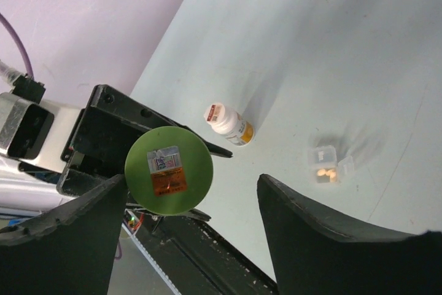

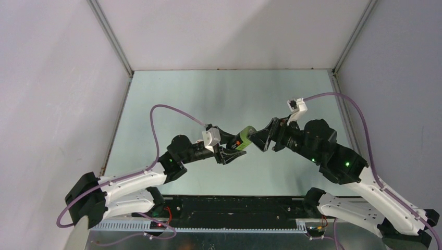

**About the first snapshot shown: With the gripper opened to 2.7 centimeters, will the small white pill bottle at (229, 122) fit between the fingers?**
No

